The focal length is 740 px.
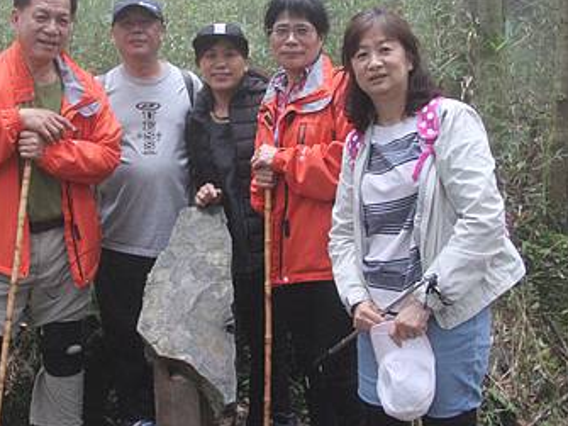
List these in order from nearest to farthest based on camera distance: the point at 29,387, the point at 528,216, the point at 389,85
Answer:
the point at 389,85 → the point at 29,387 → the point at 528,216

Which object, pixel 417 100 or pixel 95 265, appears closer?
pixel 417 100

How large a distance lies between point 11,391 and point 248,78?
6.11 ft

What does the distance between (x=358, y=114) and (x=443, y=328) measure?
2.50 feet

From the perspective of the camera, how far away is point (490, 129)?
471 cm

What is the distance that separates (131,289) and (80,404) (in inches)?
21.8

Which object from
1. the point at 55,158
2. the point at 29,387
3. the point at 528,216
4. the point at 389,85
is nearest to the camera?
the point at 389,85

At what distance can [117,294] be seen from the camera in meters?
3.43

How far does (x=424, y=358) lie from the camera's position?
2394 millimetres

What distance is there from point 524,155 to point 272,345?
2.28m

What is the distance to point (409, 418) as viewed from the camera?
7.88 ft

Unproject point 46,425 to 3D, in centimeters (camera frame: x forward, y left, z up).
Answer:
(327, 105, -94)

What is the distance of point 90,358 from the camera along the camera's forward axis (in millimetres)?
3702

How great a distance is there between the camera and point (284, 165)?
115 inches

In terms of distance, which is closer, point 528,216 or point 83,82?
point 83,82

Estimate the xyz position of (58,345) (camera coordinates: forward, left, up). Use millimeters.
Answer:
(3168, 972, -571)

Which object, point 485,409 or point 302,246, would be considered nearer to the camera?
point 302,246

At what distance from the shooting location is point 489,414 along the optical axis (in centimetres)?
380

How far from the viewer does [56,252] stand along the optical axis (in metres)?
3.06

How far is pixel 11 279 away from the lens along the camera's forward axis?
2.89m

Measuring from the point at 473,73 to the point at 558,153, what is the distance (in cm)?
77

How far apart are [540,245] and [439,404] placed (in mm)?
2219

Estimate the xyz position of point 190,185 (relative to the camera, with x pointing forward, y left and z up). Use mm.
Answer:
(3399, 430, 125)
